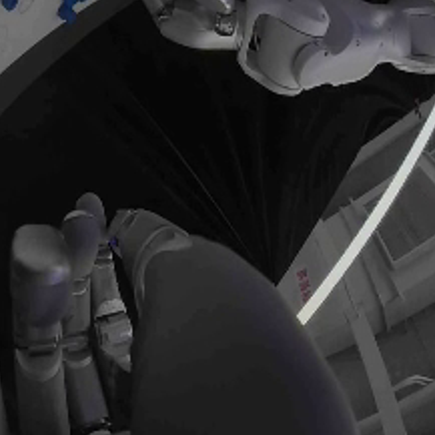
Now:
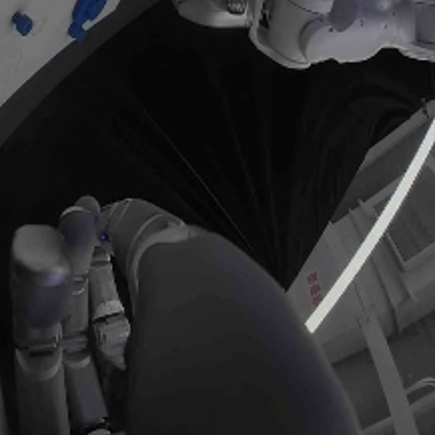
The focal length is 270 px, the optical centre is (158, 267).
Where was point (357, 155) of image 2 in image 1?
[349, 153]
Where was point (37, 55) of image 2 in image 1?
[24, 34]
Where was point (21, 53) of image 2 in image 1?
[7, 30]
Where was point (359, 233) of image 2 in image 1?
[350, 231]
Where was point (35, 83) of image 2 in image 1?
[23, 64]
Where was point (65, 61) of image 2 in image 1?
[54, 43]
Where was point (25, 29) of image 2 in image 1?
[10, 3]
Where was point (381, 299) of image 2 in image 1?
[370, 297]
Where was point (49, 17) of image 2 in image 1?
out of view
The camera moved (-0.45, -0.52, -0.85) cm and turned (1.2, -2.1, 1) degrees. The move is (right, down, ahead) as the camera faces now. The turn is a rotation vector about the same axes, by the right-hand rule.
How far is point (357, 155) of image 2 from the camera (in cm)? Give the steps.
In image 1: (349, 153)
Lens distortion: too large to triangulate
Depth by eye ~ 107.4 cm
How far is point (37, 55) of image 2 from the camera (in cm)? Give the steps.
In image 1: (24, 34)
Lens distortion: too large to triangulate
Depth by eye ~ 27.3 cm
